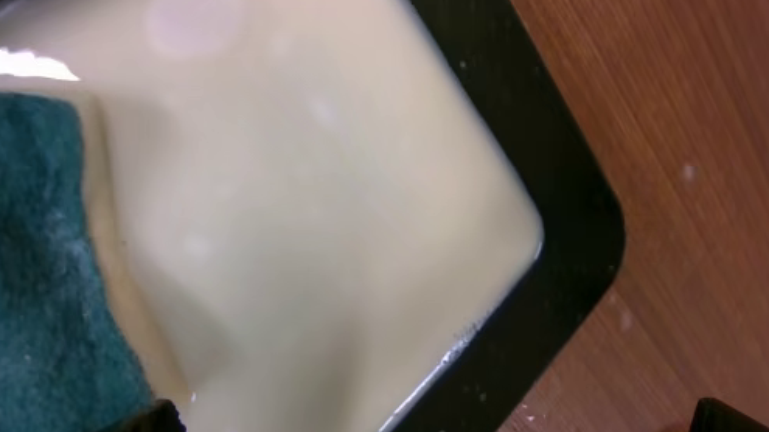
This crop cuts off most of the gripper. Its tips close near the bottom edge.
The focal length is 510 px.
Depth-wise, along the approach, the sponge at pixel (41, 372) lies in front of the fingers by 0.03m.
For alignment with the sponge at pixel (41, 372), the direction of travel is left.
